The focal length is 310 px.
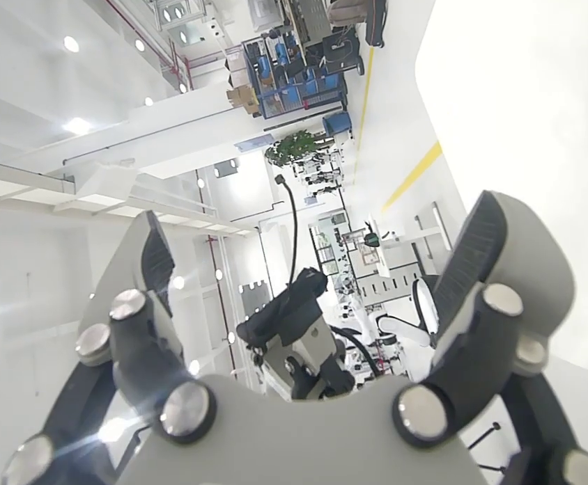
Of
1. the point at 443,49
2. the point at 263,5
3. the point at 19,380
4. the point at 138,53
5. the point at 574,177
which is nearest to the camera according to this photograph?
the point at 574,177

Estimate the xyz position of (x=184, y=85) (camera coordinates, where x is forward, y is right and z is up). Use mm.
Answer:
(6351, -2391, 3461)

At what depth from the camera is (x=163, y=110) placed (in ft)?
16.526

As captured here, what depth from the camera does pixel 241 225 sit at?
7838 millimetres

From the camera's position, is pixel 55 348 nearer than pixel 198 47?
Yes

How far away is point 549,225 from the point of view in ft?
1.288

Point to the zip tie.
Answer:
(294, 236)

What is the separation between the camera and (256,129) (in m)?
4.987

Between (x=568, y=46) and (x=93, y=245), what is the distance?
21.728 feet

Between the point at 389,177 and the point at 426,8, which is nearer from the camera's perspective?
the point at 426,8

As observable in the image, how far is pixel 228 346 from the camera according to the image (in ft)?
26.153

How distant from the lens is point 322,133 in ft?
18.446

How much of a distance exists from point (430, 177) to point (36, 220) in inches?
220.79

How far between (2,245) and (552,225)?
5.963m

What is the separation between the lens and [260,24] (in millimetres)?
3663

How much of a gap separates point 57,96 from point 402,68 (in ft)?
17.489

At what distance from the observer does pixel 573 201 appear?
1.103 ft

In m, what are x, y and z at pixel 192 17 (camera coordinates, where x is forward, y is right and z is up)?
(3.665, -1.334, 2.968)
